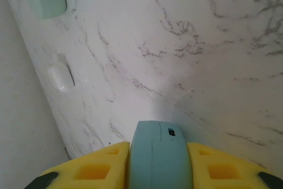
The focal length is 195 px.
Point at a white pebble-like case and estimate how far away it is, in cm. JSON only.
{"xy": [61, 77], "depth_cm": 26.5}
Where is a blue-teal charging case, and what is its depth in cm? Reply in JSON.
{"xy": [159, 160], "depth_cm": 7.4}
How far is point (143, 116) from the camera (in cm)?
14.5
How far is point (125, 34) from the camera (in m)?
0.13
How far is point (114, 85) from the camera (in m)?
0.17
